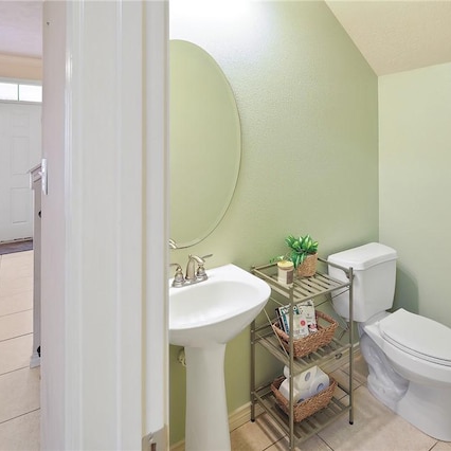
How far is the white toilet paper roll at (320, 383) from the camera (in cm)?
177.5
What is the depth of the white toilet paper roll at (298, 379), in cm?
173.4
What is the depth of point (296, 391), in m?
1.705
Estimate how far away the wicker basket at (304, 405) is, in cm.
171.8
